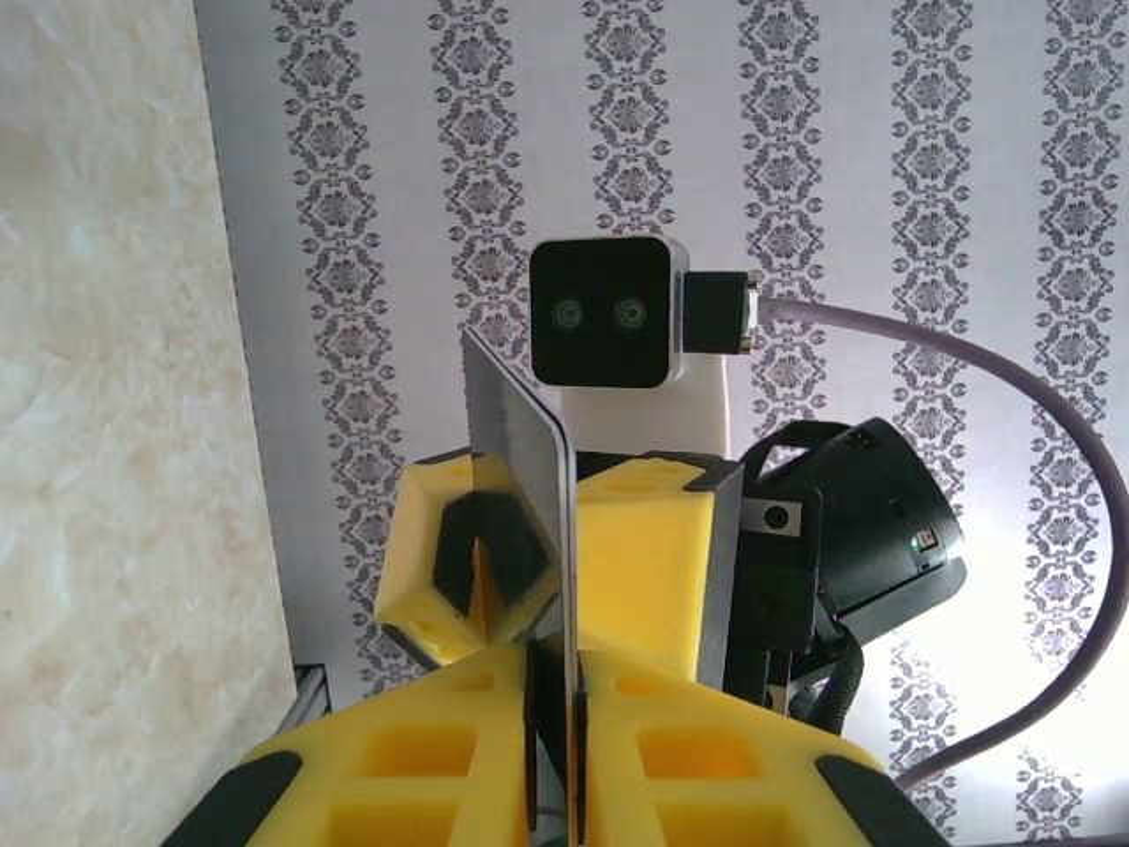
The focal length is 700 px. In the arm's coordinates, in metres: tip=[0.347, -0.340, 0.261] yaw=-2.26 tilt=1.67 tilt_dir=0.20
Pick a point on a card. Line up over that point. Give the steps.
Card: at (521, 415)
Going straight down, the gripper lands: left of the picture
Error right in the picture ~ -0.029 m, ignoring height (the point only appears right of the landing spot because of the viewpoint)
Error up in the picture ~ -0.024 m
Picture right, in the arm's axes = (cos(yaw), sin(yaw)) = (cos(-2.26), sin(-2.26)) = (-0.636, -0.772)
Picture up, in the arm's axes = (-sin(yaw), cos(yaw)) = (0.772, -0.636)
Move = error right * picture right + error up * picture up = -0.029 * (-0.636, -0.772) + (-0.024) * (0.772, -0.636) = (0.000, 0.038) m
Goal = tip + move = (0.347, -0.340) + (0.000, 0.038) = (0.347, -0.302) m
Length of the move = sqrt(0.000**2 + 0.038**2) = 0.038 m
Lined up to begin with (within 0.02 m)? 0.038 >= 0.02, so no
